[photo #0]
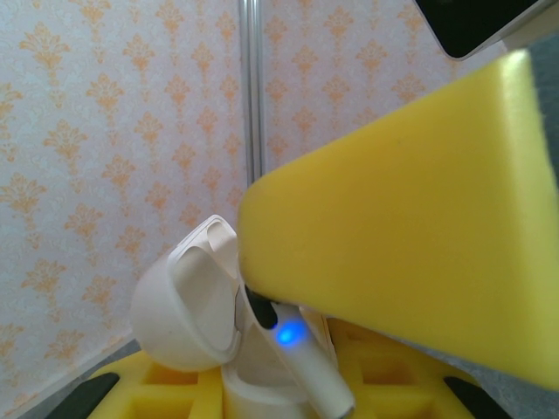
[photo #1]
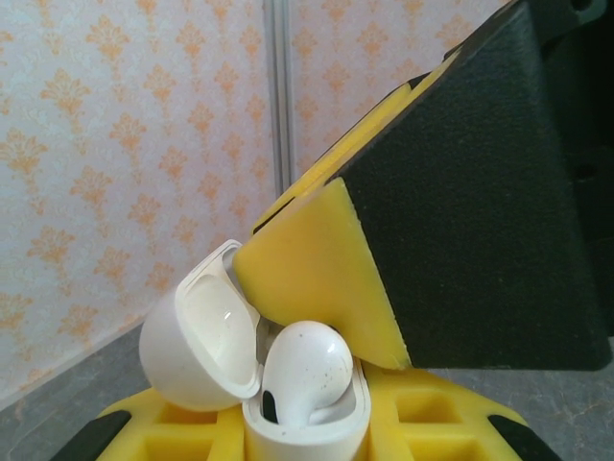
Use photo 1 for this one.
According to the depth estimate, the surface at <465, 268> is 0.059 m from the camera.
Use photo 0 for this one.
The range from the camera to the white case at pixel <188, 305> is 0.058 m.
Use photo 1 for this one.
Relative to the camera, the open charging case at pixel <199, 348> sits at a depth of 0.063 m.
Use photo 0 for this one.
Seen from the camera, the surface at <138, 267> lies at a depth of 0.629 m.
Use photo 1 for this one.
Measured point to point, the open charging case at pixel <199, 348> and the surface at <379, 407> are 0.034 m apart.
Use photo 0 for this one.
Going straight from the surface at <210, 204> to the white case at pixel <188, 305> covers 0.715 m.
